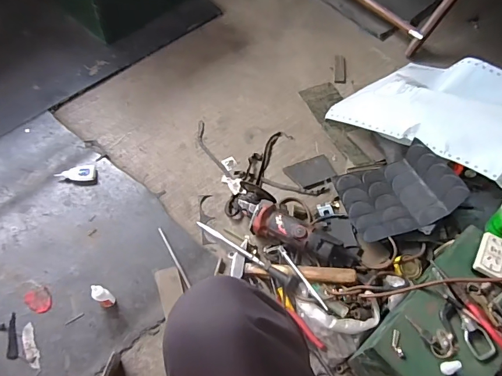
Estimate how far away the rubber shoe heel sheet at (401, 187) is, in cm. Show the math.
Opposite edges: (352, 224), (460, 178)
Actual span ≈ 26.1 cm
Span in the image = sqrt((460 - 352)^2 + (224 - 178)^2) = 117 px
Focal length ≈ 400 px
Depth = focal length * actual span / span in the image = 400 * 26.1 / 117 = 89.2 cm
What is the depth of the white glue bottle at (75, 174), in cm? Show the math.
Opposite edges: (54, 175), (96, 171)
Actual span ≈ 10.0 cm
Span in the image = sqrt((96 - 54)^2 + (175 - 171)^2) = 42 px
Depth = focal length * actual span / span in the image = 400 * 10.0 / 42 = 95.2 cm
